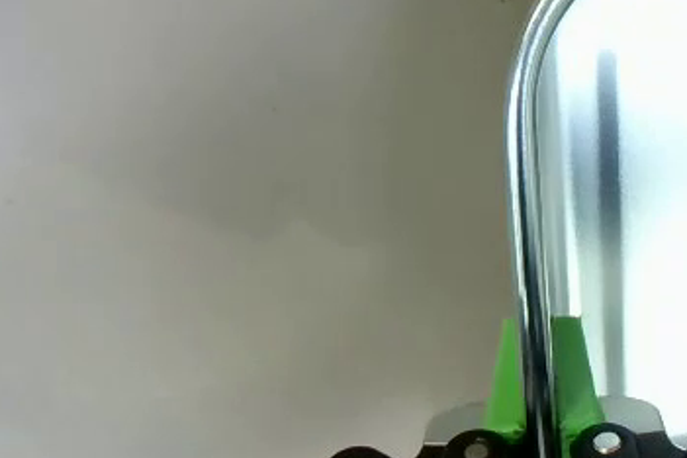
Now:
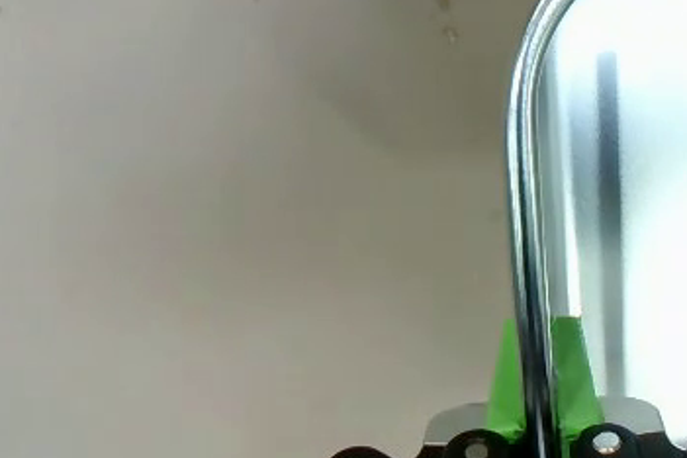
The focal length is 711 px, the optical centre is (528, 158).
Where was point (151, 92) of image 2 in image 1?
[14, 125]
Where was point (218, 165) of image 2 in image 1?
[128, 233]
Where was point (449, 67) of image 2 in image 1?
[502, 46]
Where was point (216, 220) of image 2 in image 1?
[141, 314]
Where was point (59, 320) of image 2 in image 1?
out of view
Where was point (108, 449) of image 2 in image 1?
out of view
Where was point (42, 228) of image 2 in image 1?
out of view
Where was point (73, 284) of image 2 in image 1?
out of view
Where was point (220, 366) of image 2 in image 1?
out of view
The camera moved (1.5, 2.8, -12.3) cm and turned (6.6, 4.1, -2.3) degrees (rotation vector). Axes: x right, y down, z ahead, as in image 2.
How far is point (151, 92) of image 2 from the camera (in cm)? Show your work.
Same point in image 1: (14, 125)
Lens distortion: too large to triangulate
Depth: about 25.6 cm
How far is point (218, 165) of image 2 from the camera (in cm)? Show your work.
Same point in image 1: (128, 233)
Lens distortion: too large to triangulate
Depth: about 26.7 cm
